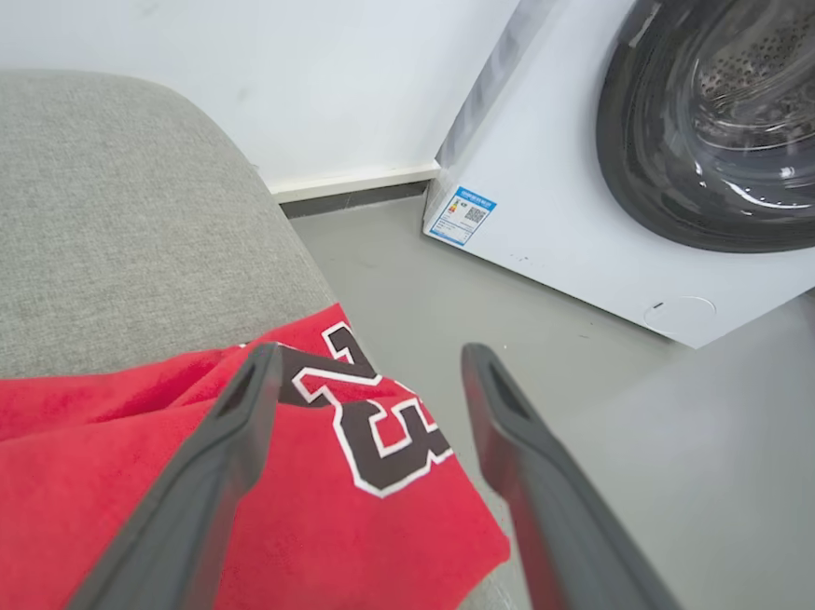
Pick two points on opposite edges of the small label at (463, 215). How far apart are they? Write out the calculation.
Real size ≈ 9.9 cm
Edge pixels: (445, 241), (479, 195)
Apparent size = sqrt((479 - 445)^2 + (241 - 195)^2) = 57 px
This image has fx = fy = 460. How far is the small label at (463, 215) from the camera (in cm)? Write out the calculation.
Depth = focal length * real size / apparent size = 460 * 9.9 / 57 = 79.9 cm
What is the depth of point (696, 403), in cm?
82.5
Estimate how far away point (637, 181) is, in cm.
62.1
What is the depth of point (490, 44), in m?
0.655
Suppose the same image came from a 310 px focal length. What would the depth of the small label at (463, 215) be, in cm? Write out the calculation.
Depth = focal length * real size / apparent size = 310 * 9.9 / 57 = 53.8 cm
